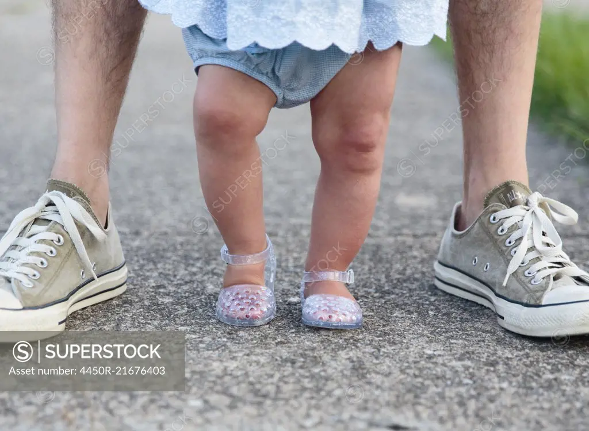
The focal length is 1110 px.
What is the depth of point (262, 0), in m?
0.971
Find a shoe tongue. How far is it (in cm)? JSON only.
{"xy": [508, 194], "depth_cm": 112.6}
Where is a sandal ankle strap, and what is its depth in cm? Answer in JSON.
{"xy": [247, 257], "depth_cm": 107.4}
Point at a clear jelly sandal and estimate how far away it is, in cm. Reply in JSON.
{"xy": [248, 295], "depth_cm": 105.6}
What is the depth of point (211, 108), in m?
0.999
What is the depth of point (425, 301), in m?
1.146
